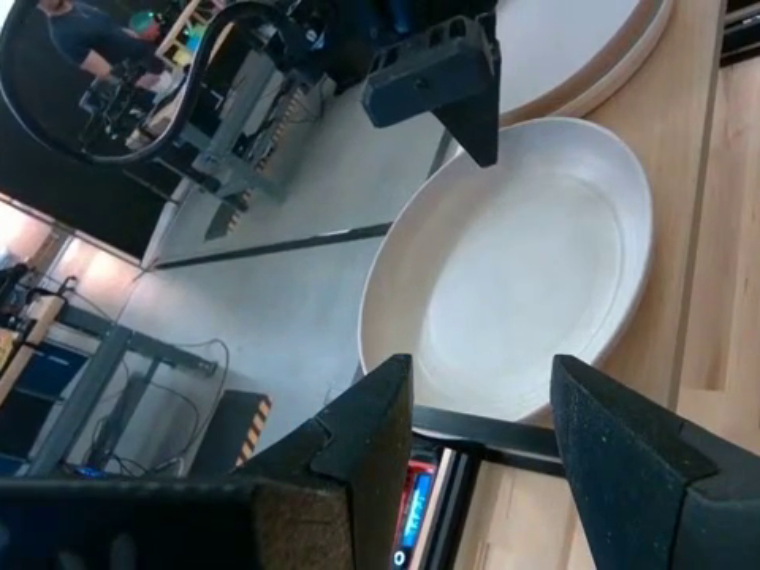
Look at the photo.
you're the gripper. is the off-white plate at pixel 504,287 less than 10 cm from your fingertips? Answer yes or no.
no
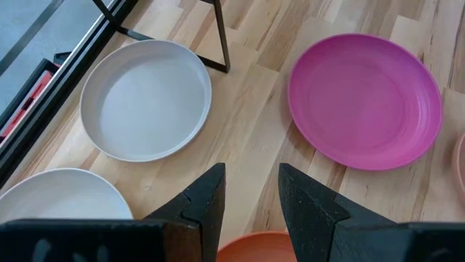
you're the gripper. is the magenta plate at pixel 364,95 less than 70 cm from your fingertips? Answer yes or no.
yes
